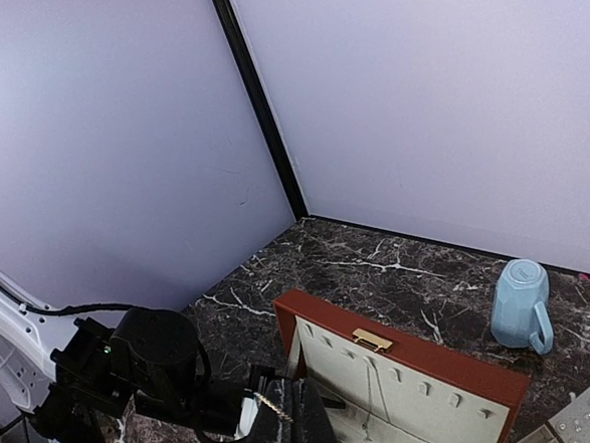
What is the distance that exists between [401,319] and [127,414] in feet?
1.673

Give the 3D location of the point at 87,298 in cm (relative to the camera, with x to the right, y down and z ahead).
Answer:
(-45.2, 17.0, 64.7)

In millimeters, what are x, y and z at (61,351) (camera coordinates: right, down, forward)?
(-215, 121, 253)

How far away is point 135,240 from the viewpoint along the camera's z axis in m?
0.708

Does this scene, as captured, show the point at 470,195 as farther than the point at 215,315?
No

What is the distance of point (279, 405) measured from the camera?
0.252ft

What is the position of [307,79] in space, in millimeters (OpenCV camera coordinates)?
(27, -312, 716)

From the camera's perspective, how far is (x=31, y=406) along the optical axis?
0.359 metres

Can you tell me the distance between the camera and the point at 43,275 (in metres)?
0.577

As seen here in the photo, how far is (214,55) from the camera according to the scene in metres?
0.761

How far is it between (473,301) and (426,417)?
31.8 centimetres

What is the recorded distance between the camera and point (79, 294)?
634mm

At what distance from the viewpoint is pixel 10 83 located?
18.61 inches

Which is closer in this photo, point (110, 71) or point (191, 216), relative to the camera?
point (110, 71)

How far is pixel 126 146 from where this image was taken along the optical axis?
2.173 ft

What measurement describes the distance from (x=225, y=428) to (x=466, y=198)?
546 mm

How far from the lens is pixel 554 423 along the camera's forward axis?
0.264 metres

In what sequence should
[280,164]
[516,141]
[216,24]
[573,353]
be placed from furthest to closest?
[280,164], [216,24], [516,141], [573,353]

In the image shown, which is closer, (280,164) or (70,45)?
(70,45)

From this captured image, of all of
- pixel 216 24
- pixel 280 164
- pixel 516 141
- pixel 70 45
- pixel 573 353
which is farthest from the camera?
pixel 280 164

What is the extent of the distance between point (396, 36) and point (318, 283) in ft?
1.598

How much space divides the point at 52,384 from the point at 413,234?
2.491 feet

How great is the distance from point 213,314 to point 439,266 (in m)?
0.465
